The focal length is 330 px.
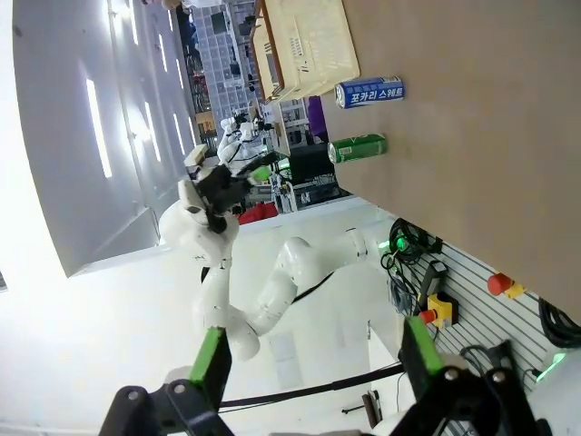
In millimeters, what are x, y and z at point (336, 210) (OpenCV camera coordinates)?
(308, -103, 2168)

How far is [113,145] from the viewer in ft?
10.641

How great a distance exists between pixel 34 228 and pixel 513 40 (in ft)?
8.085

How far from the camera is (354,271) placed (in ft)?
7.114

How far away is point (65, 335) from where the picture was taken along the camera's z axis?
6.427 ft

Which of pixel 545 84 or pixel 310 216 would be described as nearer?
pixel 545 84

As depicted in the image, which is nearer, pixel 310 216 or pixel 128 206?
pixel 310 216

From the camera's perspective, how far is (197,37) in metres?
6.280

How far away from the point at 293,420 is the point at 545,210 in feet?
8.526

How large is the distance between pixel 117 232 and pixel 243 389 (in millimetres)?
1941

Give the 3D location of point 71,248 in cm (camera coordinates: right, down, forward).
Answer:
(-160.2, 16.6, 202.4)

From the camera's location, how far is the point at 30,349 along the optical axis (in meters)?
1.934

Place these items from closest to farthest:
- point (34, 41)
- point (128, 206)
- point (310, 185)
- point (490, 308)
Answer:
point (490, 308), point (34, 41), point (128, 206), point (310, 185)

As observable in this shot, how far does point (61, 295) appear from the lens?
1879mm

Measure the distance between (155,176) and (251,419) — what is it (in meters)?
3.787

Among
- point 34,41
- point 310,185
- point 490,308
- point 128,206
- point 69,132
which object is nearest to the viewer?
point 490,308

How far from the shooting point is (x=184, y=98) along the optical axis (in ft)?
23.881

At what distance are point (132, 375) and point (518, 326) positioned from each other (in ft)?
8.213

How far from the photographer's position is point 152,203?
14.464ft

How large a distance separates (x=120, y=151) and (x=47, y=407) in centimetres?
290.3

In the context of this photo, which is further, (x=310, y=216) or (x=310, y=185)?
(x=310, y=185)

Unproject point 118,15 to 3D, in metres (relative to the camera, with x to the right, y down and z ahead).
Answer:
(-2.400, -2.932, 3.463)

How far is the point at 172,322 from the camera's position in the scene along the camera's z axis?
81.34 inches
